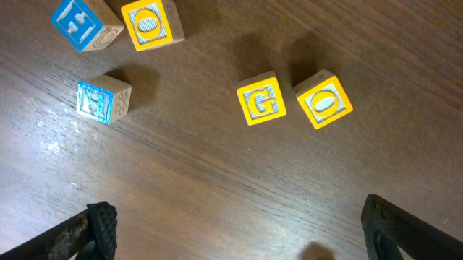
**Question:** Sweeping the blue block @ (74,19) closer to the yellow cube @ (320,94): fingers go on which side of the blue block @ (74,19), right or left, in the camera view?
**Answer:** Left.

**Question:** Which of the blue block @ (74,19) or the yellow cube @ (320,94) survives longer if the picture is cropped upward from its bottom?
**Answer:** The blue block.

**Question:** Turn the image a quarter turn counterclockwise. Which of the blue block @ (74,19) or the yellow cube @ (320,94) would then be further left?
**Answer:** The blue block.

**Question:** After swapping the positions of the yellow cube @ (320,94) and the blue block @ (74,19) in an editor, which side of the blue block @ (74,19) is the yellow cube @ (320,94) on, right or left?
**Answer:** Left.

